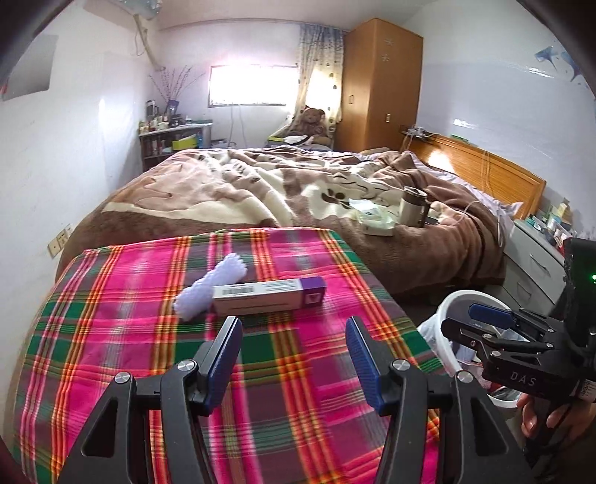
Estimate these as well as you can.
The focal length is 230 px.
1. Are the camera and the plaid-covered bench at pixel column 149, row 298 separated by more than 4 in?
yes
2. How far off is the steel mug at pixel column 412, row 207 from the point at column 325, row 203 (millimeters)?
290 mm
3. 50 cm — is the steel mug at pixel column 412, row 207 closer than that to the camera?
no
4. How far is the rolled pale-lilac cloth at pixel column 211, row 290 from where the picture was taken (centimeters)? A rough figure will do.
26 cm
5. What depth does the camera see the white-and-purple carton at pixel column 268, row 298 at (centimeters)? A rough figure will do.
26 cm
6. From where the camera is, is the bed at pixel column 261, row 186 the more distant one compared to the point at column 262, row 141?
no
